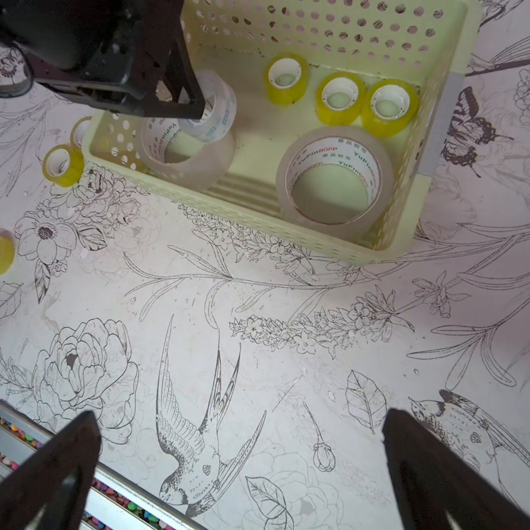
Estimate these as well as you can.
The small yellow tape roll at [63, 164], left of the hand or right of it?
Confirmed: left.

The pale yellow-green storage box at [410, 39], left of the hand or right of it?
Confirmed: right.

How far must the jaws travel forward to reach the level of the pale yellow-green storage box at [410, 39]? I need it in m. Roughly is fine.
Approx. 0.26 metres.

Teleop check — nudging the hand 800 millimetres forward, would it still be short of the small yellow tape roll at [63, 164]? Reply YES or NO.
NO

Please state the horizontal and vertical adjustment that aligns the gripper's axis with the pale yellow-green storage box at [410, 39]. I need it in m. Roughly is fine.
The gripper should go 0.15 metres to the right and 0.13 metres up.

